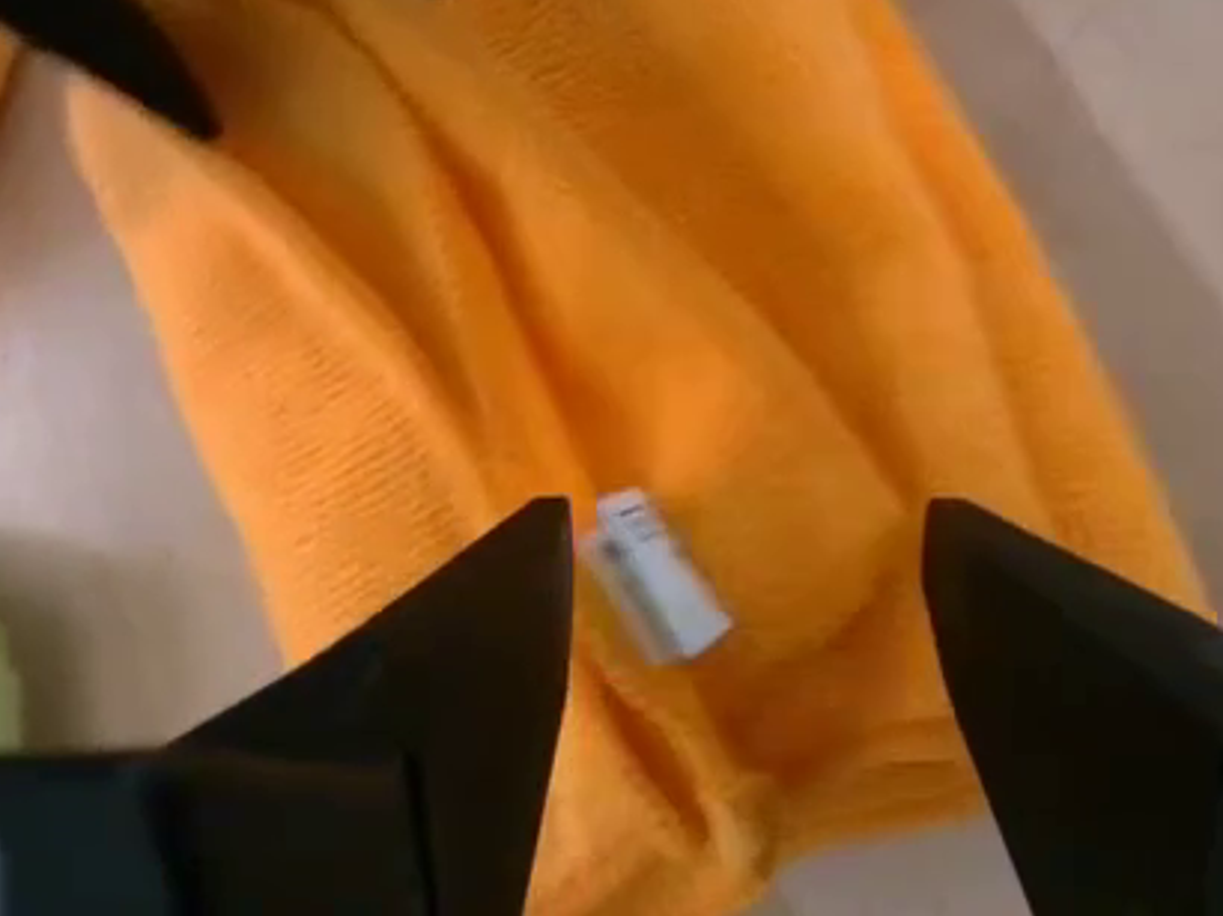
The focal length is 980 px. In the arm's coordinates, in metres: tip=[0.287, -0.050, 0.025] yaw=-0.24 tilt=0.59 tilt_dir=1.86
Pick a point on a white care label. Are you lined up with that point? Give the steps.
White care label: pixel (651, 580)
Where the gripper would land: (781, 553)
Error right in the picture ~ -0.016 m
Error up in the picture ~ -0.004 m
Picture right, in the arm's axes = (cos(yaw), sin(yaw)) = (cos(-0.24), sin(-0.24)) = (0.971, -0.238)
Picture up, in the arm's axes = (-sin(yaw), cos(yaw)) = (0.238, 0.971)
Move = error right * picture right + error up * picture up = -0.016 * (0.971, -0.238) + (-0.004) * (0.238, 0.971) = (-0.016, 0.000) m
Goal = tip + move = (0.287, -0.050) + (-0.016, 0.000) = (0.271, -0.050) m
Length of the move = sqrt((-0.016)**2 + 0.000**2) = 0.016 m
Lined up (within 0.02 m)? 0.016 < 0.02, so yes
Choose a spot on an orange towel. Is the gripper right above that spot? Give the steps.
Orange towel: pixel (586, 246)
Where the gripper would land: (781, 553)
Error right in the picture ~ -0.023 m
Error up in the picture ~ 0.040 m
Picture right, in the arm's axes = (cos(yaw), sin(yaw)) = (cos(-0.24), sin(-0.24)) = (0.971, -0.238)
Picture up, in the arm's axes = (-sin(yaw), cos(yaw)) = (0.238, 0.971)
Move = error right * picture right + error up * picture up = -0.023 * (0.971, -0.238) + 0.040 * (0.238, 0.971) = (-0.013, 0.044) m
Goal = tip + move = (0.287, -0.050) + (-0.013, 0.044) = (0.274, -0.006) m
Length of the move = sqrt((-0.013)**2 + 0.044**2) = 0.046 m
Lined up (within 0.02 m)? 0.046 >= 0.02, so no
